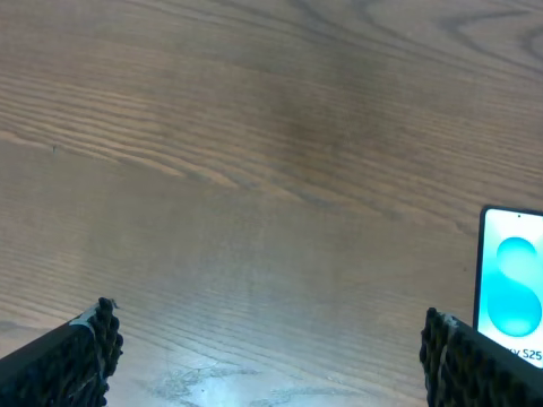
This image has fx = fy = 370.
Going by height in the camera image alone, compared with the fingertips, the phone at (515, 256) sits higher.
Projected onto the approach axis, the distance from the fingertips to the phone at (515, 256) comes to 9.8 inches.
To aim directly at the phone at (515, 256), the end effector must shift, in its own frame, down.
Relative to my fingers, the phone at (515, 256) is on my right.
